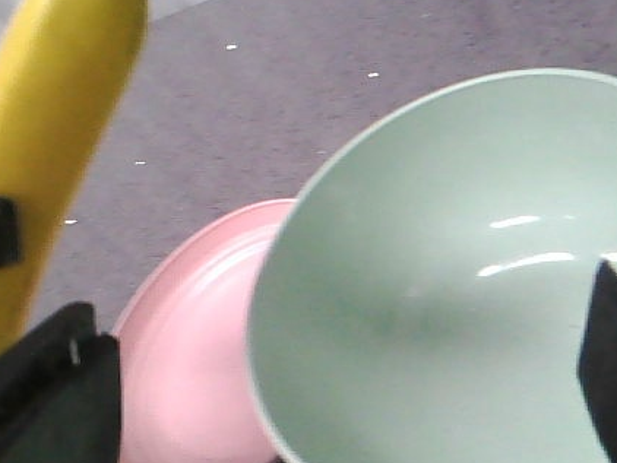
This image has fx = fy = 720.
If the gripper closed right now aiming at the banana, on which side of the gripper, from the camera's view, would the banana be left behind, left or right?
Left
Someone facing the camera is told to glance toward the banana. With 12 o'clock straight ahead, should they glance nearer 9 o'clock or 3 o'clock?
3 o'clock
